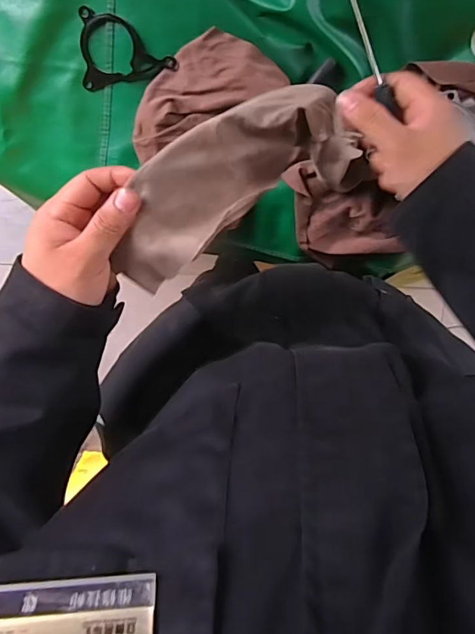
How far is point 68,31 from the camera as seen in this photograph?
45.9 centimetres

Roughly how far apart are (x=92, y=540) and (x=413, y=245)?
10.77 inches

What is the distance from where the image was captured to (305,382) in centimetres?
29.8

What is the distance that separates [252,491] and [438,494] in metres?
0.095

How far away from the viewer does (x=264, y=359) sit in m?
0.322

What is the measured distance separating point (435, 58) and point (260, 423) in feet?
1.511

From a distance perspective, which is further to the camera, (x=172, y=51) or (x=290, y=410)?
(x=172, y=51)

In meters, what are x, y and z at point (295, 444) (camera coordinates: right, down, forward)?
(0.031, 0.062, 0.261)

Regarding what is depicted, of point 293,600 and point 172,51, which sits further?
point 172,51

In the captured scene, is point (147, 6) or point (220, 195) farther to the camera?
point (147, 6)

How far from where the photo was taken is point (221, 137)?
1.116 feet

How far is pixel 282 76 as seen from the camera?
0.470 meters

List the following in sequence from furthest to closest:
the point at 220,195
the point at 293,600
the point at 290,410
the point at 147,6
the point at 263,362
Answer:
the point at 147,6
the point at 220,195
the point at 263,362
the point at 290,410
the point at 293,600

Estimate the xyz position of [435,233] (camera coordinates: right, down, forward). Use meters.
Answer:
(0.140, -0.063, 0.318)

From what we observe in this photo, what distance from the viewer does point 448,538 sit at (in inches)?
9.22

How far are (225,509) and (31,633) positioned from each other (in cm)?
8.8

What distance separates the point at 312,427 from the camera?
0.887 feet

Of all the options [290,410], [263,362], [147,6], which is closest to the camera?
[290,410]

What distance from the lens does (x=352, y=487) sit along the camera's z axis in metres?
0.243

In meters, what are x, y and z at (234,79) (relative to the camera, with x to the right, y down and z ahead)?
(-0.002, -0.264, 0.463)

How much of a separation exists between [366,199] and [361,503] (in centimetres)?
37.6

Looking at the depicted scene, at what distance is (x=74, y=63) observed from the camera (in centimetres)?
48.1

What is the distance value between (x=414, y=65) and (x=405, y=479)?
0.446m
